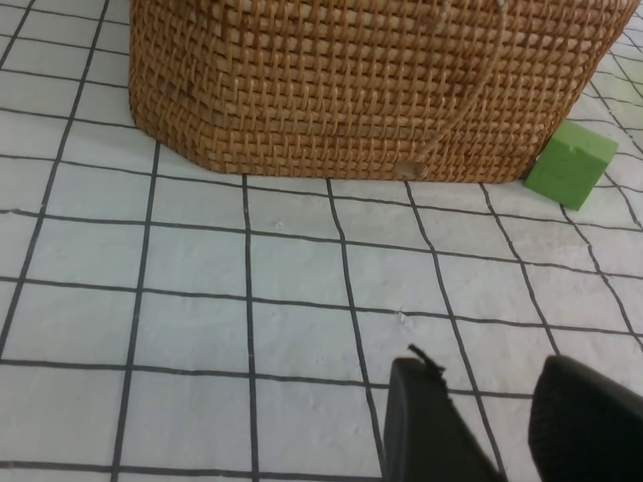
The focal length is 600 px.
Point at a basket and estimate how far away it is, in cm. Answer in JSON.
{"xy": [354, 88], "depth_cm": 30.1}
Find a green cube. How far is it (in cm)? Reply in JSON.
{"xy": [569, 163], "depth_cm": 35.1}
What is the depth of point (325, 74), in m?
0.293
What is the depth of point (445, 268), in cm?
30.8
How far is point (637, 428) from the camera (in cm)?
8.9
